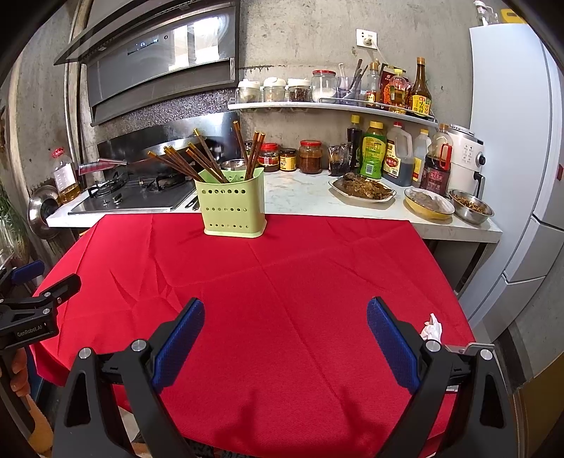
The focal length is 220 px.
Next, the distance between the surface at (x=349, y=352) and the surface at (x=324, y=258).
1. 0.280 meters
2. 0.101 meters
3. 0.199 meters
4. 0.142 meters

3. 0.199 meters

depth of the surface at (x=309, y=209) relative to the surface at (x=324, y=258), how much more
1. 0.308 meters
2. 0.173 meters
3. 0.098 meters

2. 0.173 meters

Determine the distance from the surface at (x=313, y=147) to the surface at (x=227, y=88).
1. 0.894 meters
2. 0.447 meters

2. 0.447 meters

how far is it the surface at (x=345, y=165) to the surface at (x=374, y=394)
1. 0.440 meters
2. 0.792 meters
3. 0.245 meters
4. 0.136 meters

2. 0.792 meters

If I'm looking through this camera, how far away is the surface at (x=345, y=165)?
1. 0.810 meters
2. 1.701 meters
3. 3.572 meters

1. 0.810 meters

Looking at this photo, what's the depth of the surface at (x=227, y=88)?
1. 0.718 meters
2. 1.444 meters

1. 0.718 meters

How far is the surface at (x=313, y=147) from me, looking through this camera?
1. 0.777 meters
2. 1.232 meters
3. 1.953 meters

1. 0.777 meters

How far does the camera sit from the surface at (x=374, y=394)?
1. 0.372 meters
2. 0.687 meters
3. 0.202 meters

3. 0.202 meters

